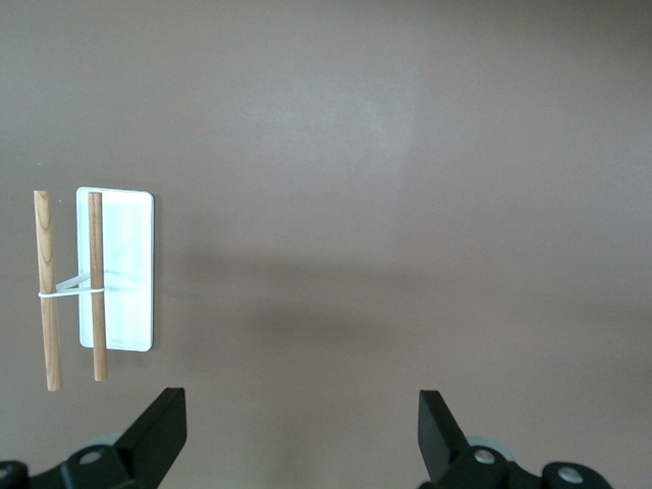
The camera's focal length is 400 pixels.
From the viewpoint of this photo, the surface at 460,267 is 58.2 cm away.
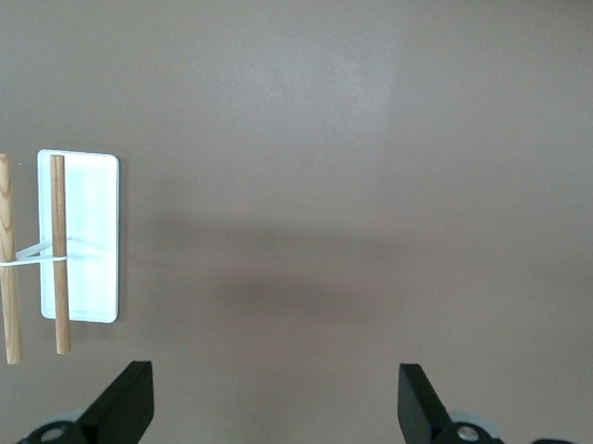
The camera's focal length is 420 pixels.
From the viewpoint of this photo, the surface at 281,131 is 55.4 cm away.
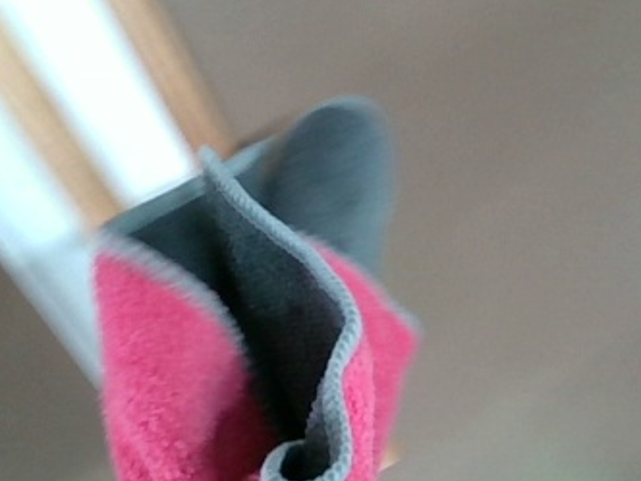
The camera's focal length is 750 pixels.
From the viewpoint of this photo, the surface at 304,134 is 35.4 cm away.
